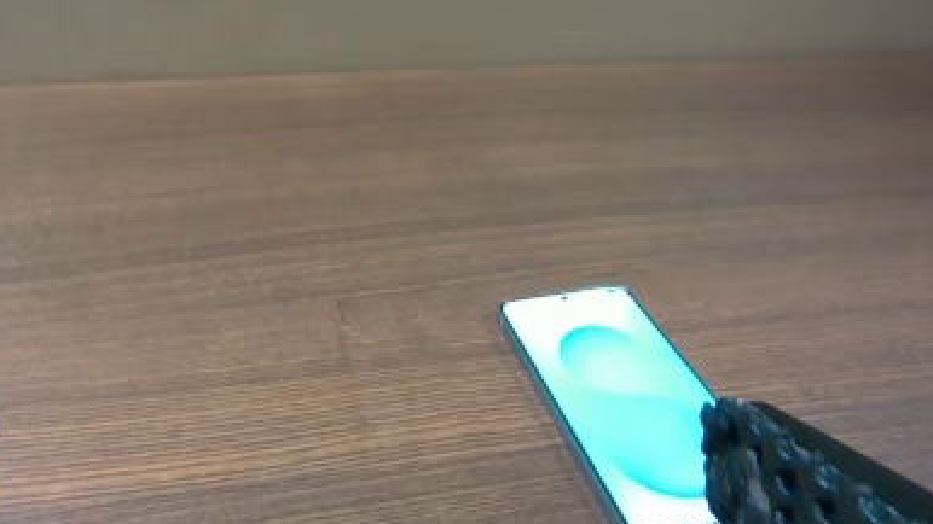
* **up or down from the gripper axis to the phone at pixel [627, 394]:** down
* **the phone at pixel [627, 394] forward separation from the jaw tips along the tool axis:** 18.1cm
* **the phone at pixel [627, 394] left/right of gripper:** right
